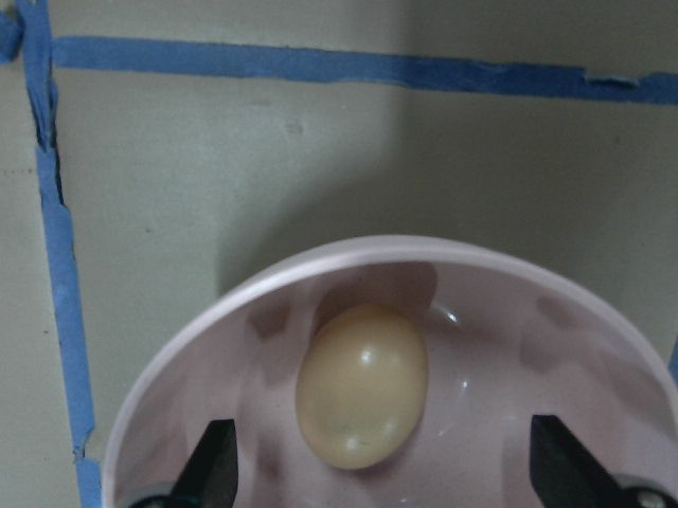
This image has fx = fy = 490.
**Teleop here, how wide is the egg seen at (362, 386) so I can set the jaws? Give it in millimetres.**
43 millimetres.

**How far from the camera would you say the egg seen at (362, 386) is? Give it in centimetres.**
15.8 centimetres.

